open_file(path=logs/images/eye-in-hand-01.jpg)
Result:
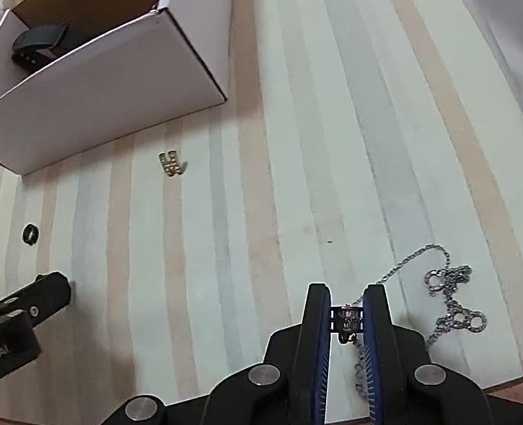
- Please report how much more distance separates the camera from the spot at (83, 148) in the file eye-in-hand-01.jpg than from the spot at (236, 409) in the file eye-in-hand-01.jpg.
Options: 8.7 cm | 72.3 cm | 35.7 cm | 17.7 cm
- 17.7 cm
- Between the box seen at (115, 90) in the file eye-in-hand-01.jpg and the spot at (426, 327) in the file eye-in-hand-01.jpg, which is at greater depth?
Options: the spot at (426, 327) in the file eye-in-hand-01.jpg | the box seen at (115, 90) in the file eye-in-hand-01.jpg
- the box seen at (115, 90) in the file eye-in-hand-01.jpg
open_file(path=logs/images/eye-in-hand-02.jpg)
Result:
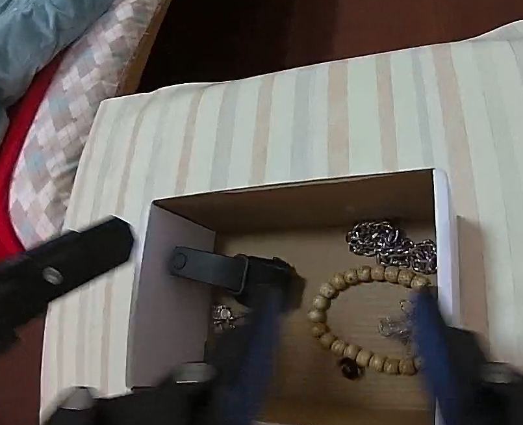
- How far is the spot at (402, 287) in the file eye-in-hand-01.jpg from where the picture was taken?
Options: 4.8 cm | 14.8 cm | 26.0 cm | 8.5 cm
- 14.8 cm
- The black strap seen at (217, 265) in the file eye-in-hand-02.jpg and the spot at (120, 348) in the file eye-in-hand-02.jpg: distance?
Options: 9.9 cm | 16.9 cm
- 16.9 cm
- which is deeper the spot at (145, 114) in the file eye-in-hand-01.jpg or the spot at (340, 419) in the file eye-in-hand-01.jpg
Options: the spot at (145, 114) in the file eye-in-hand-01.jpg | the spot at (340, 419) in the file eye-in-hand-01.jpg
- the spot at (145, 114) in the file eye-in-hand-01.jpg
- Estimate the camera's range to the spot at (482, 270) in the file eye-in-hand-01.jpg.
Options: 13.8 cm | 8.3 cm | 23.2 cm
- 13.8 cm
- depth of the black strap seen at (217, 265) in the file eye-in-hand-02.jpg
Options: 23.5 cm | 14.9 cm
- 23.5 cm
